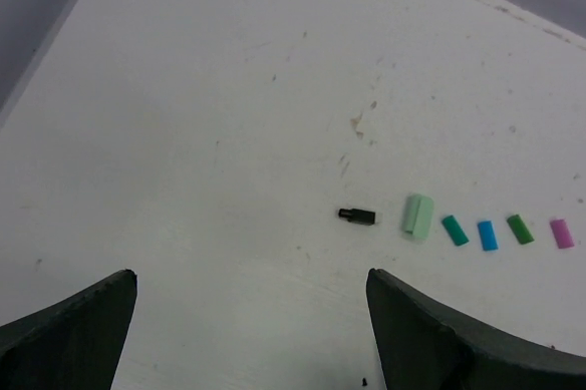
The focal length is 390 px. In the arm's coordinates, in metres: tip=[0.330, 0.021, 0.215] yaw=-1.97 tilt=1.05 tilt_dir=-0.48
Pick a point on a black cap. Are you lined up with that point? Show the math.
Black cap: pixel (357, 215)
Going straight down, the gripper lands at: (232, 284)
Offset right in the picture ≈ 0.116 m
Offset up in the picture ≈ 0.065 m
Picture right, in the arm's axes = (cos(yaw), sin(yaw)) = (cos(-1.97), sin(-1.97)) = (-0.389, -0.921)
Picture up, in the arm's axes = (-sin(yaw), cos(yaw)) = (0.921, -0.389)
Move = offset right × picture right + offset up × picture up = 0.116 × (-0.389, -0.921) + 0.065 × (0.921, -0.389) = (0.015, -0.132) m
Target = tip + move = (0.330, 0.021) + (0.015, -0.132) = (0.345, -0.111) m
Distance to move = √(0.015² + (-0.132)²) = 0.133 m
Lined up (within 0.02 m)? 0.133 ≥ 0.02, so no
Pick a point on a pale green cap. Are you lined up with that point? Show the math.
Pale green cap: pixel (418, 217)
Going straight down, the gripper lands at: (232, 284)
Offset right in the picture ≈ 0.177 m
Offset up in the picture ≈ 0.064 m
Picture right, in the arm's axes = (cos(yaw), sin(yaw)) = (cos(-1.97), sin(-1.97)) = (-0.389, -0.921)
Picture up, in the arm's axes = (-sin(yaw), cos(yaw)) = (0.921, -0.389)
Move = offset right × picture right + offset up × picture up = 0.177 × (-0.389, -0.921) + 0.064 × (0.921, -0.389) = (-0.010, -0.188) m
Target = tip + move = (0.330, 0.021) + (-0.010, -0.188) = (0.320, -0.167) m
Distance to move = √((-0.010)² + (-0.188)²) = 0.188 m
Lined up (within 0.02 m)? 0.188 ≥ 0.02, so no
